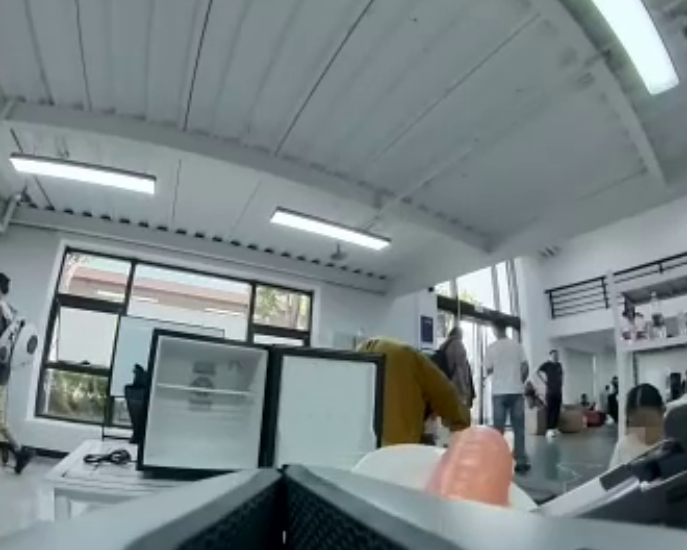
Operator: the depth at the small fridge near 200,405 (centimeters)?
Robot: 104.2 centimeters
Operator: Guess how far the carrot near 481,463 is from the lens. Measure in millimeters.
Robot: 164 millimeters
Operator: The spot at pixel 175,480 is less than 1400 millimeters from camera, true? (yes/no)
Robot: yes
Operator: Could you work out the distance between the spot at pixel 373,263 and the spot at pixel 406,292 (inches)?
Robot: 29.3 inches
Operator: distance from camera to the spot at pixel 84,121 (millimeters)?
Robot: 1697 millimeters
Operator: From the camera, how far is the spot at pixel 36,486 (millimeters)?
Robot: 1467 millimeters
